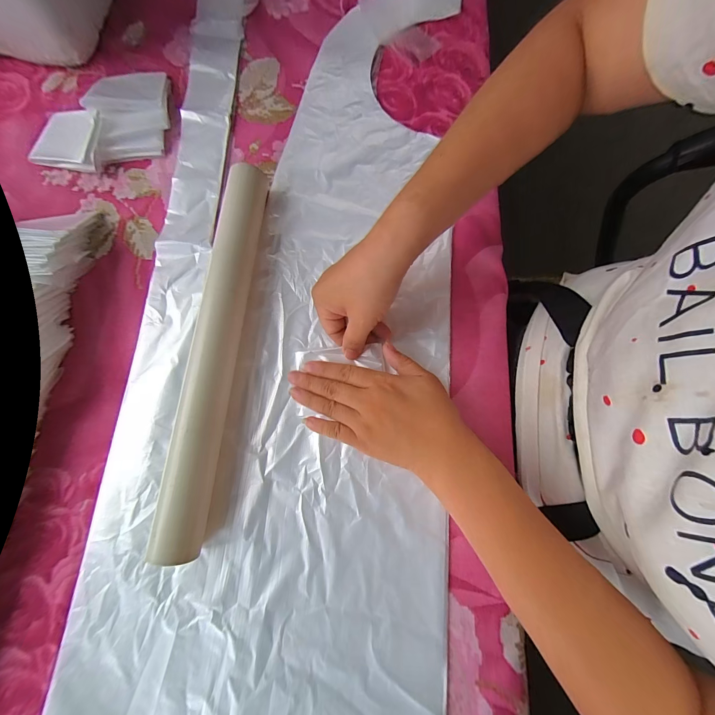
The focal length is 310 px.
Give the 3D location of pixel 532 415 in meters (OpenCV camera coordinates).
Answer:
(0.163, 0.054, 0.292)

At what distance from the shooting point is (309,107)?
359 millimetres

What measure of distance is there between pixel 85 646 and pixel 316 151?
1.641 ft

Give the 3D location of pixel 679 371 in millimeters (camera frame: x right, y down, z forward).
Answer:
(168, 7, 164)

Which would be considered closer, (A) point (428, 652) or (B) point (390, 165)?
(A) point (428, 652)

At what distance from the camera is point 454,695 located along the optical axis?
249 millimetres

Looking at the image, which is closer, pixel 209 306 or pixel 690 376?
pixel 690 376

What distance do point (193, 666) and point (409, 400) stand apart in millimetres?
272

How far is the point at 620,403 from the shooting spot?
0.638 feet

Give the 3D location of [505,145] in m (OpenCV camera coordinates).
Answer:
(0.107, -0.154, 0.228)

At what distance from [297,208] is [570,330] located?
0.979 feet

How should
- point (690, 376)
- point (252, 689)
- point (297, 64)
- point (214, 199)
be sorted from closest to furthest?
point (690, 376)
point (252, 689)
point (214, 199)
point (297, 64)

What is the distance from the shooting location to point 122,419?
29.3 centimetres

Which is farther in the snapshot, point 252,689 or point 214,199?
point 214,199

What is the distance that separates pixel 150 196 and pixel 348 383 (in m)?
0.308

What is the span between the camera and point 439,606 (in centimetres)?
26.0

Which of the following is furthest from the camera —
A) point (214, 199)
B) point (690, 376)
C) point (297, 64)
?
point (297, 64)

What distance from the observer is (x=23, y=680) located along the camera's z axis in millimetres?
249

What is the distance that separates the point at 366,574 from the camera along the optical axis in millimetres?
267

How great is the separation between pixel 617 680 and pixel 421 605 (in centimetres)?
13.0

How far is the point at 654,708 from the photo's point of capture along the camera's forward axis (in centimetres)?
16.3

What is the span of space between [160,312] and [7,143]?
28.9 centimetres

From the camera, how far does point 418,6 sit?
0.395m
